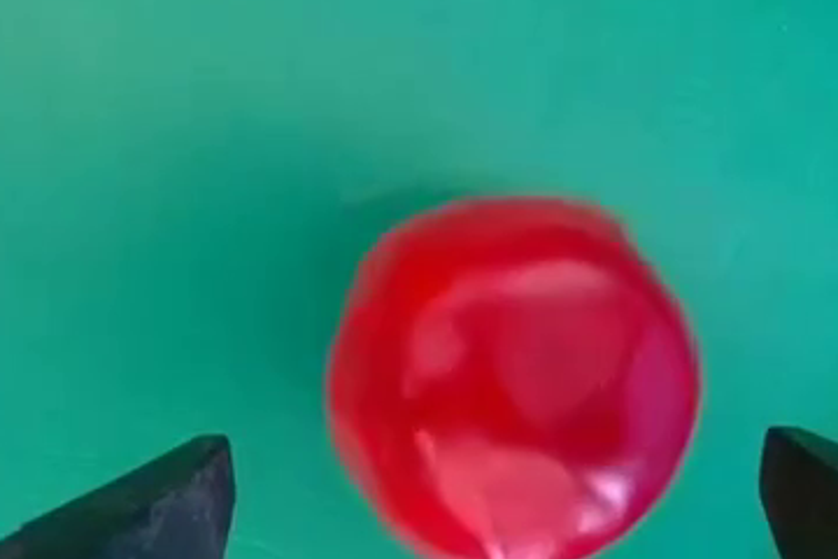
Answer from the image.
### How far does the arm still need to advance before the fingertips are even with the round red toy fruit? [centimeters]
1.4 cm

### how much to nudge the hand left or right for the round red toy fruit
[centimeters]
right: 0.6 cm

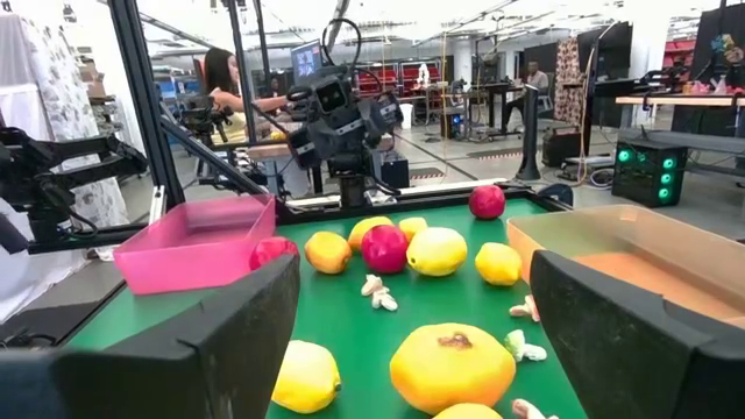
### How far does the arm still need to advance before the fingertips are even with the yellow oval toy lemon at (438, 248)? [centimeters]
34.5 cm

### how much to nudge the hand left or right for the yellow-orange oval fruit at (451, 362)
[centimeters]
right: 4.5 cm

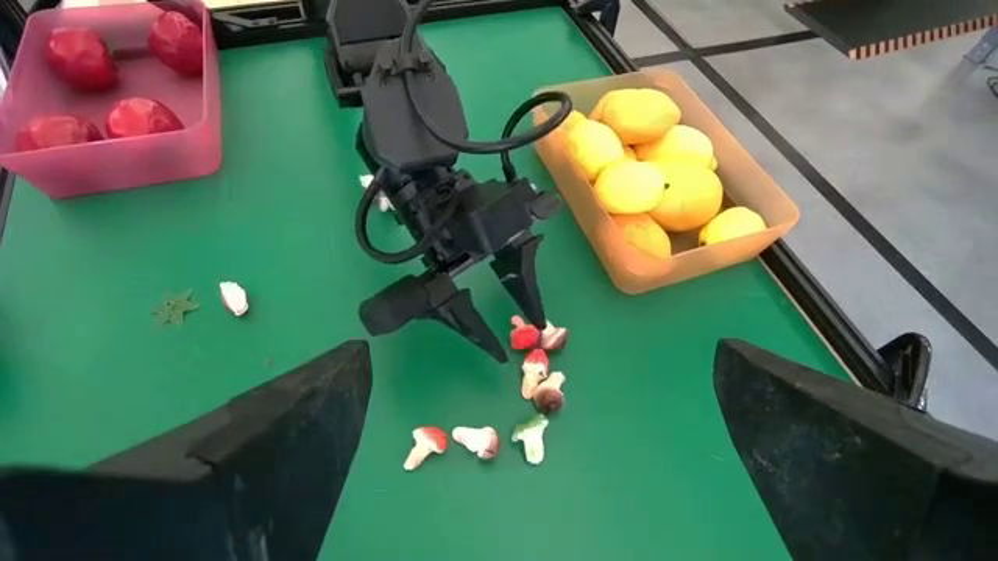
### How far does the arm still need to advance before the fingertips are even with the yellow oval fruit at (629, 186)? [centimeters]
36.8 cm

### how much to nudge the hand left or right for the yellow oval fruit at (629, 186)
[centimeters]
right: 10.8 cm

